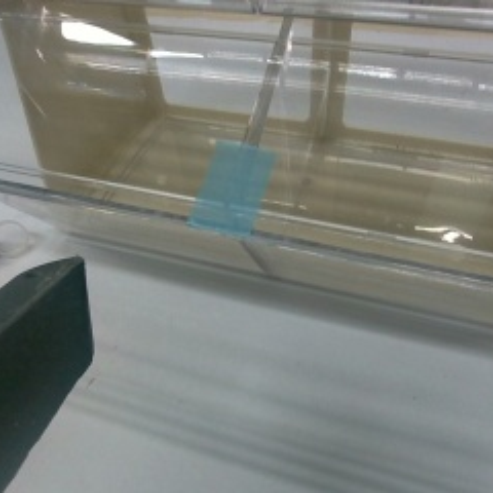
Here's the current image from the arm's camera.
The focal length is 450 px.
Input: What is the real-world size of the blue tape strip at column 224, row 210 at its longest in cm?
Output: Maybe 2.9cm.
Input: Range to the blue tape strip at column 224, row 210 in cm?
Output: Maybe 13.7cm.
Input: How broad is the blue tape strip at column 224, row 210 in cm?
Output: Something like 1.8cm.
